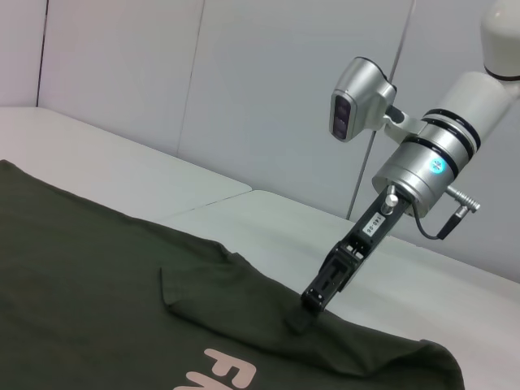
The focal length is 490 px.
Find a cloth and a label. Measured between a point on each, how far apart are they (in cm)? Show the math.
Cloth: pixel (118, 301), depth ≈ 45.3 cm
Label: pixel (370, 227), depth ≈ 42.8 cm
Gap across the image ≈ 23.5 cm
Depth gap = 45.3 − 42.8 = 2.5 cm
Total distance = √(gap across the image² + depth gap²) = √(23.5² + 2.5²) = 23.6 cm
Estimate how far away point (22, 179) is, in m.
0.683
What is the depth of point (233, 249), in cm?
63.5
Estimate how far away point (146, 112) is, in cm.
101.7
